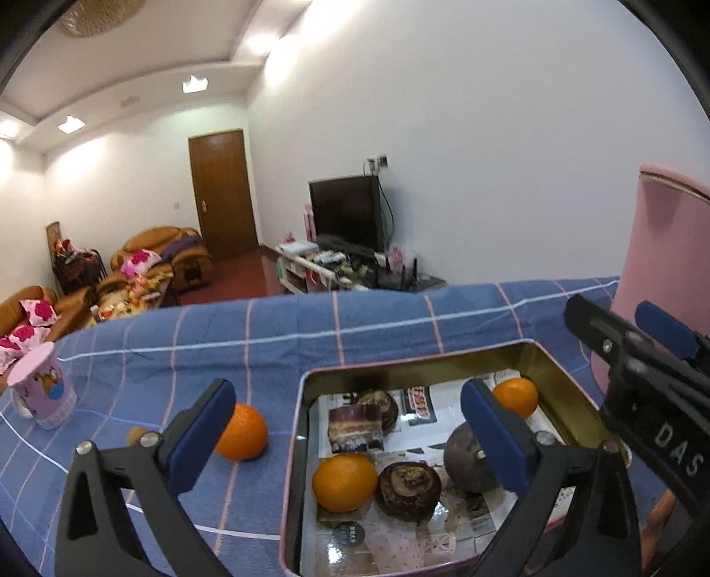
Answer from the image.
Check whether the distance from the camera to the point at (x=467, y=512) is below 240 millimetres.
Yes.
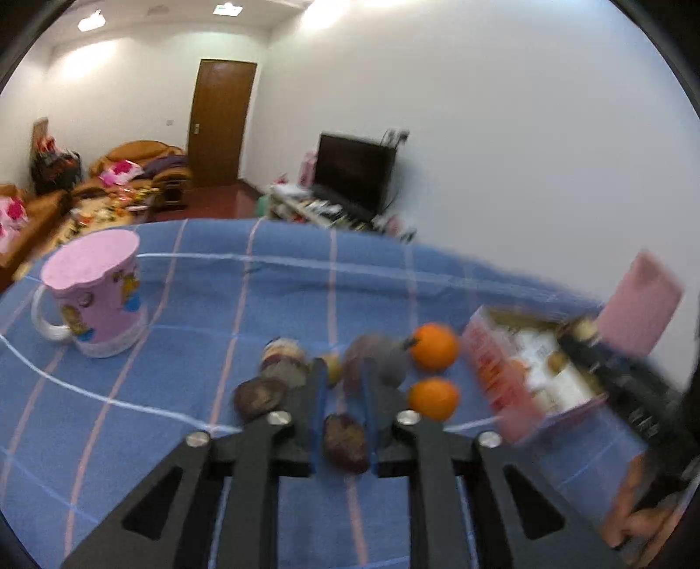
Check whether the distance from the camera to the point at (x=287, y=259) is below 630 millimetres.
Yes.
